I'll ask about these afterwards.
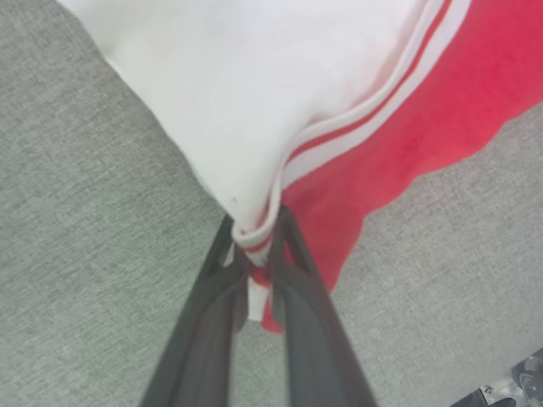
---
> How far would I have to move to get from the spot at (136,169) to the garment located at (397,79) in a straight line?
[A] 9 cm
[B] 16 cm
[A] 9 cm
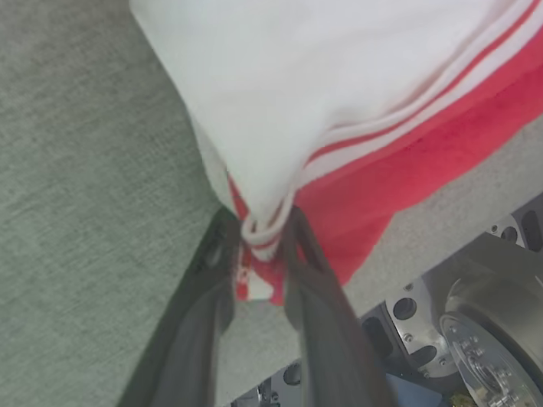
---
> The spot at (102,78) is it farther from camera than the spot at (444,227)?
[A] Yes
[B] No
[B] No
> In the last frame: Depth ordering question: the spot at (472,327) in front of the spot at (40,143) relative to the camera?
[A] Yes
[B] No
[B] No
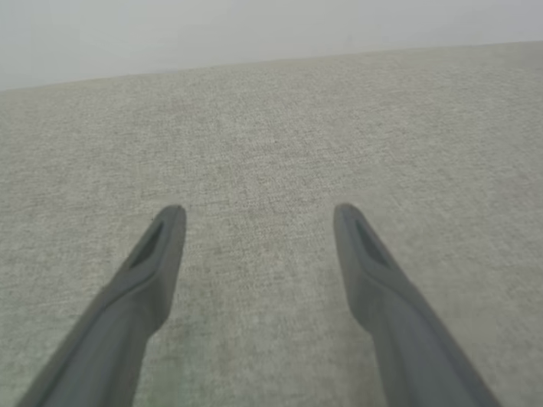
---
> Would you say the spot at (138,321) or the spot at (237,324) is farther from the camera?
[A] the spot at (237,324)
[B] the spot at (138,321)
[A] the spot at (237,324)
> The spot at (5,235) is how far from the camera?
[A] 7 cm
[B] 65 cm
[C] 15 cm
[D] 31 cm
[C] 15 cm
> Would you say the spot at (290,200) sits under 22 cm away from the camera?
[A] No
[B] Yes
[B] Yes
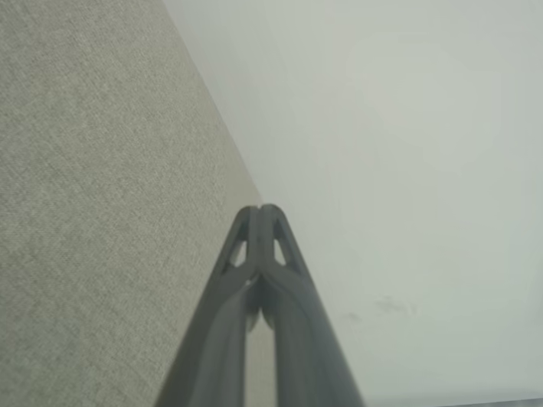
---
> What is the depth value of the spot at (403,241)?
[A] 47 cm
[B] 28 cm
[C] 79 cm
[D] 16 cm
[C] 79 cm
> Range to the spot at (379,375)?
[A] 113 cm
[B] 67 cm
[A] 113 cm
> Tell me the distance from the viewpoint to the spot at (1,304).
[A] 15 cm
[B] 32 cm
[A] 15 cm
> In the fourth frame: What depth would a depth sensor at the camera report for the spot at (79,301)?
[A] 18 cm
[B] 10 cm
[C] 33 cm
[A] 18 cm
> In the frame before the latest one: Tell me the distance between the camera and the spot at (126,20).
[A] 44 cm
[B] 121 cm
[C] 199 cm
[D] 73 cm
[A] 44 cm
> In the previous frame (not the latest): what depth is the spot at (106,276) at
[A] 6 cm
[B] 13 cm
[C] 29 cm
[B] 13 cm
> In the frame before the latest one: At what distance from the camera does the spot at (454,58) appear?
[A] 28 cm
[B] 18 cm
[A] 28 cm
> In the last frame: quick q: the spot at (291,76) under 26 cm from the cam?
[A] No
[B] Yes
[A] No
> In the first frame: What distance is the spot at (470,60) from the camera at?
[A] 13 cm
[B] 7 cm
[A] 13 cm
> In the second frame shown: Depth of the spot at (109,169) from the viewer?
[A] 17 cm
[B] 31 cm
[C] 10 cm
[C] 10 cm
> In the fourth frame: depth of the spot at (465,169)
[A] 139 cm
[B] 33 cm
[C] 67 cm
[C] 67 cm
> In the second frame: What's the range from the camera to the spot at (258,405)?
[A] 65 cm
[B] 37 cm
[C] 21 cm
[B] 37 cm
